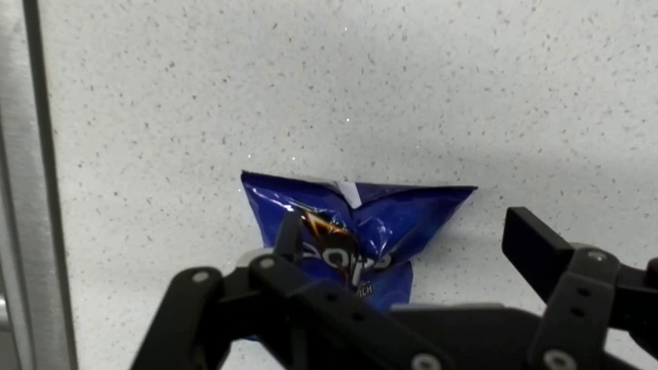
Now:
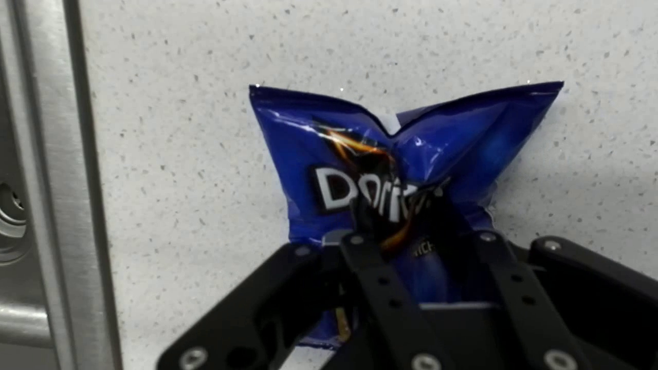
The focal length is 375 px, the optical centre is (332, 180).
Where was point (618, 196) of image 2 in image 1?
[476, 234]
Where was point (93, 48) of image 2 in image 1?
[55, 93]
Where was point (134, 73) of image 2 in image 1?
[92, 117]
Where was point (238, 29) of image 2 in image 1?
[183, 90]
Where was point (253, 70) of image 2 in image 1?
[195, 122]
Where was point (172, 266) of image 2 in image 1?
[122, 273]
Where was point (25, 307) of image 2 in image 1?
out of view
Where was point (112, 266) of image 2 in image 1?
[68, 271]
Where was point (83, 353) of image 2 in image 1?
[40, 341]
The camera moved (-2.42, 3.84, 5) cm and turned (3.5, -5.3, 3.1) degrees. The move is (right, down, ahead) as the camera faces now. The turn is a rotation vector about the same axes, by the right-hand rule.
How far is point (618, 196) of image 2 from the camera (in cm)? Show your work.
Same point in image 1: (476, 234)
Lens distortion: small
Without the rotation = (476, 234) rotated by (-3.5, 5.3, -3.1) degrees = (523, 251)
Parallax in x = 523 - 618 = -95 px
Pixels from centre = 523 - 332 = 191 px
Depth = (focal length × move right - pixels from centre × move ahead) / parallax = (375 × (-2.42) - 191 × 5) / (-95) = (-907.5 - 955) / (-95) = -1862.5 / (-95) = 19.6 cm
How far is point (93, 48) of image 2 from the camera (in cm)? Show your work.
Same point in image 1: (55, 93)
Lens distortion: small
Without the rotation = (55, 93) rotated by (-3.5, 5.3, -3.1) degrees = (105, 134)
Parallax in y = 134 - 48 = 86 px
Pixels from centre = 134 - 180 = -46 px
Depth = (focal length × move down - pixels from centre × move ahead) / parallax = (375 × 3.84 - (-46) × 5) / 86 = (1440 - (-230)) / 86 = 1670 / 86 = 19.4 cm
